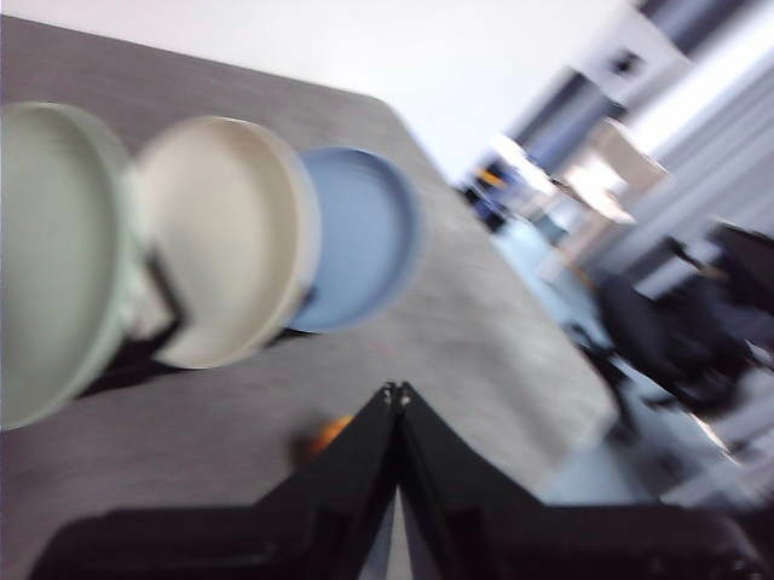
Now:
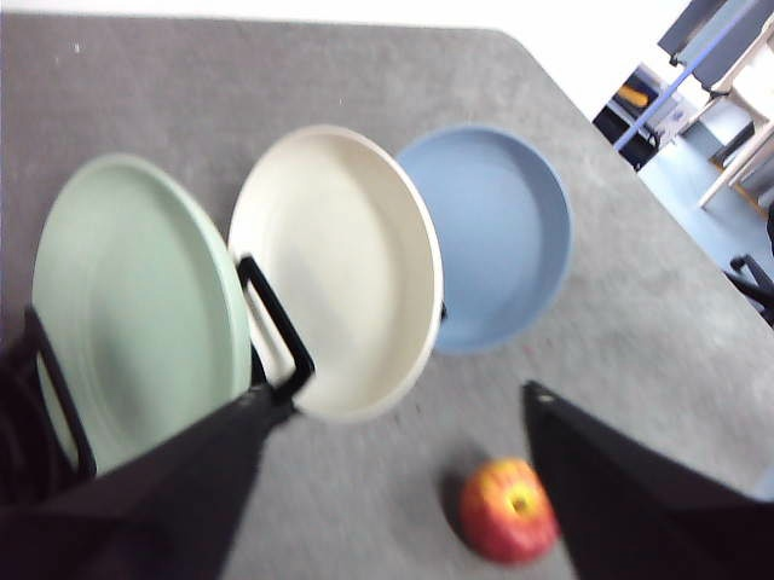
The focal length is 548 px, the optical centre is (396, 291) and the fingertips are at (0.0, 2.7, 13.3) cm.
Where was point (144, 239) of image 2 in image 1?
[50, 180]
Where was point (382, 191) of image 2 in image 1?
[270, 176]
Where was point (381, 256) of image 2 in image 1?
[262, 231]
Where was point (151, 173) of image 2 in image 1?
[69, 119]
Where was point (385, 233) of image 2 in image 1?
[265, 216]
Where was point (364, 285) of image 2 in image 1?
[244, 255]
